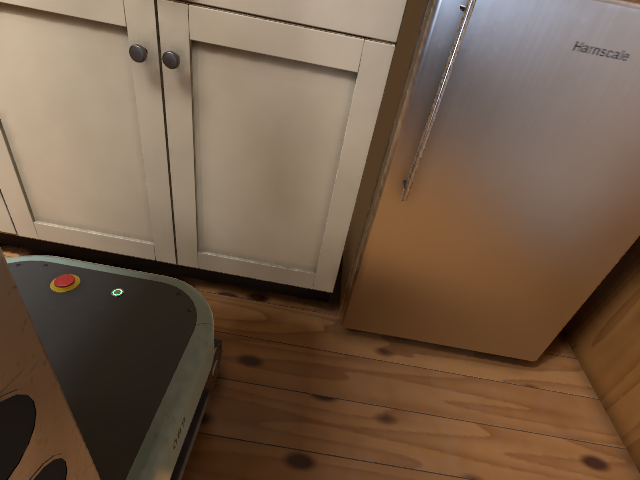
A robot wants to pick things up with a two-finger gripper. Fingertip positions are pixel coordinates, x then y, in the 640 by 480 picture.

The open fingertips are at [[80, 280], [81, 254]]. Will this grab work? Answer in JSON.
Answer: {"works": false, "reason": "slips"}

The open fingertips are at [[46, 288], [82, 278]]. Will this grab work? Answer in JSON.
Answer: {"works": true}

